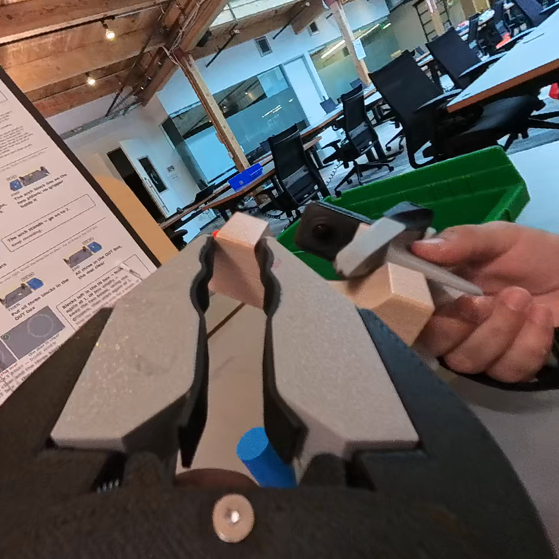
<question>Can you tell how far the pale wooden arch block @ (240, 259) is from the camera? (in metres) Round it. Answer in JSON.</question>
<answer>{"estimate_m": 0.14}</answer>
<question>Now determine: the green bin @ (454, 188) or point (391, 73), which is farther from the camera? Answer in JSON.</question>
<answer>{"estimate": "point (391, 73)"}</answer>
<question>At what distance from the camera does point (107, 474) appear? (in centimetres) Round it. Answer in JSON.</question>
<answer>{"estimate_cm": 6}</answer>
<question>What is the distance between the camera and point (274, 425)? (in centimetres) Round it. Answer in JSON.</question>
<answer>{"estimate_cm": 8}</answer>
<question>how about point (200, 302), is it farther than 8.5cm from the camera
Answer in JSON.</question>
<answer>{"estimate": true}</answer>
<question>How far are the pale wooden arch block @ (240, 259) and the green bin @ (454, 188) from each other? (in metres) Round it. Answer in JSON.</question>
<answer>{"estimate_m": 0.46}</answer>
